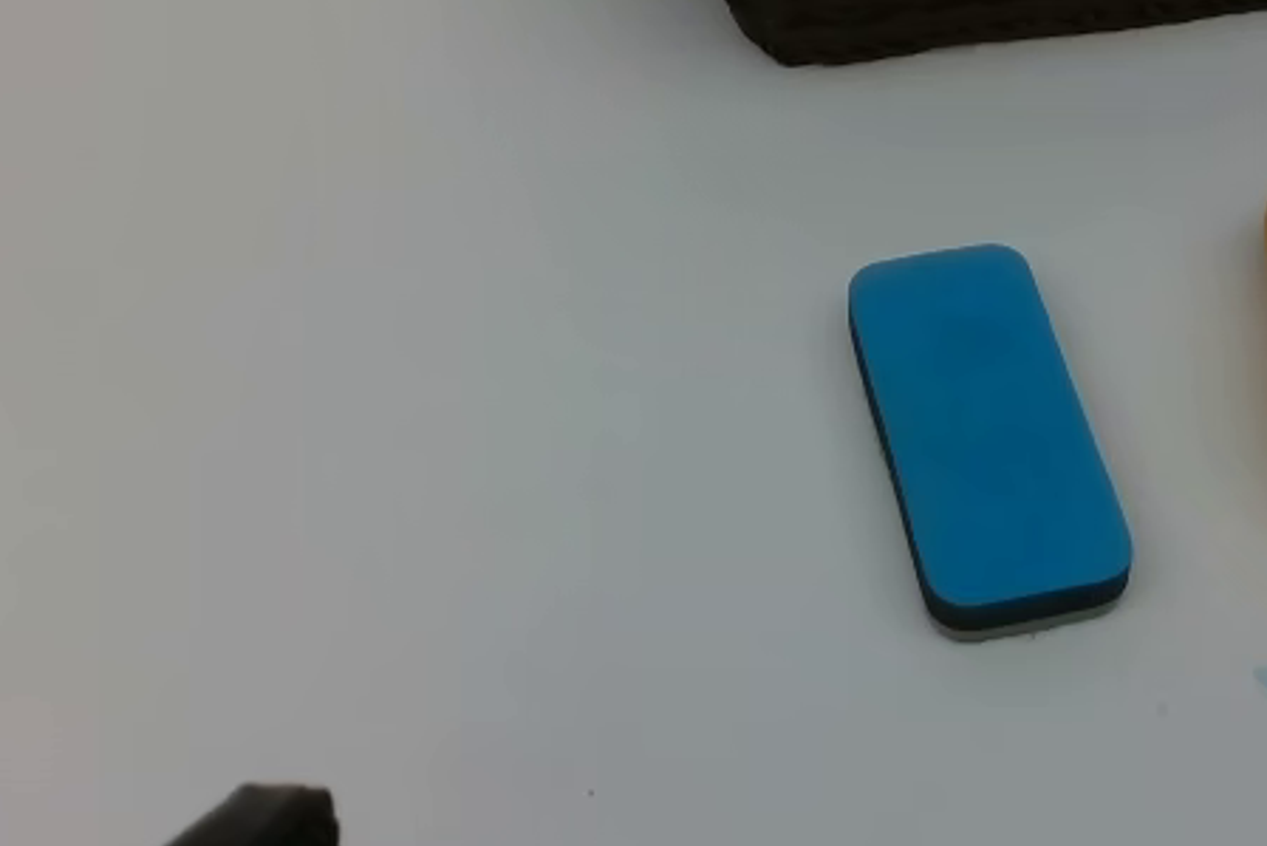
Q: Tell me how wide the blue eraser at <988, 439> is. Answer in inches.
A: Maybe 2.0 in.
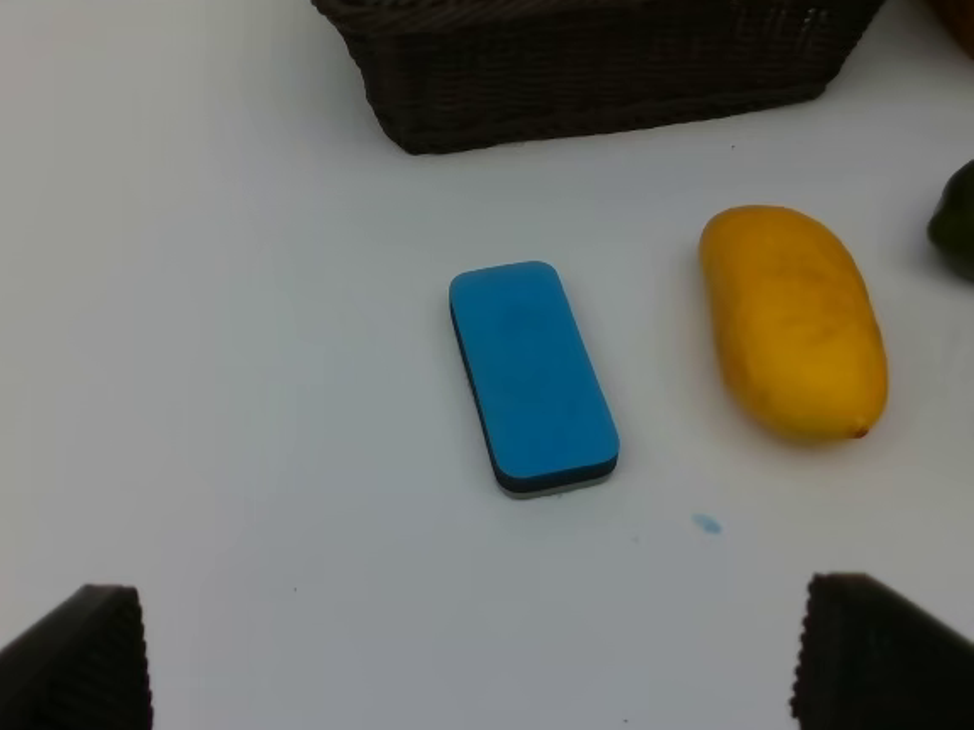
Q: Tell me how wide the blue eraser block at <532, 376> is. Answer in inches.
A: Maybe 2.0 in.
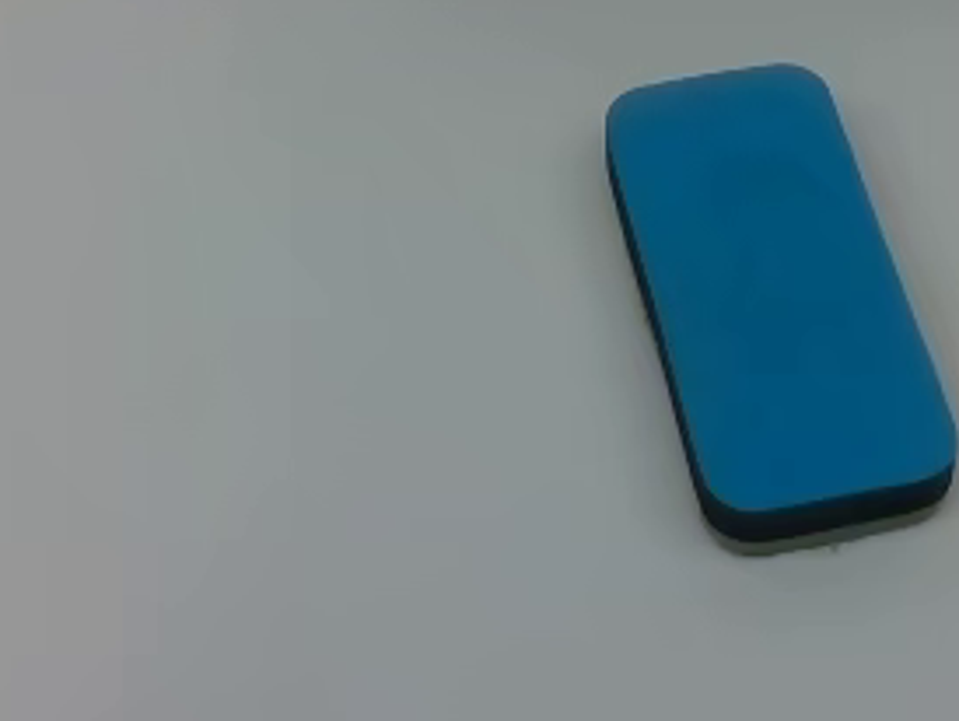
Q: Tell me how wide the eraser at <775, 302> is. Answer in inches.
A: Maybe 2.0 in.
